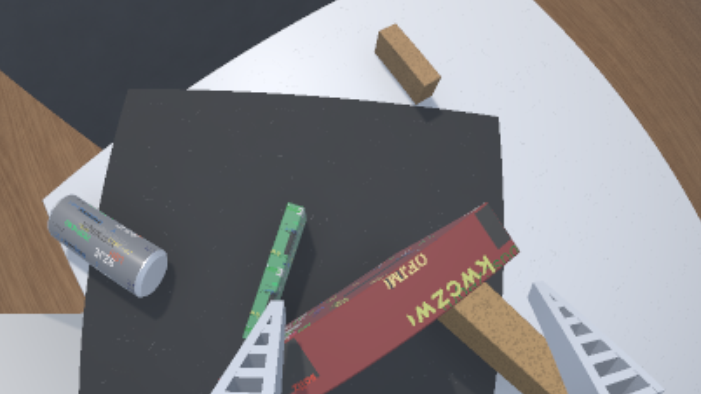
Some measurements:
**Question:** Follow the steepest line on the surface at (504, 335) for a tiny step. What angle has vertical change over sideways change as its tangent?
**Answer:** 1°

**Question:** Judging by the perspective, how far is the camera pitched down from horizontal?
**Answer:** 75°

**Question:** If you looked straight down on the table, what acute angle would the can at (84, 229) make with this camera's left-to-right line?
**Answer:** 24°

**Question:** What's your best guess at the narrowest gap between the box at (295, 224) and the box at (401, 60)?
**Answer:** 17.7 cm

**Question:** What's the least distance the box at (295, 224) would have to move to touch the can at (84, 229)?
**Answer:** 10.3 cm

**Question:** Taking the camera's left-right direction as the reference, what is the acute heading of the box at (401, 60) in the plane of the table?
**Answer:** 57°

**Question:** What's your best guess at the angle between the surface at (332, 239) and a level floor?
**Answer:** 0°

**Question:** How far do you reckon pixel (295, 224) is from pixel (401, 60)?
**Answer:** 20.8 cm

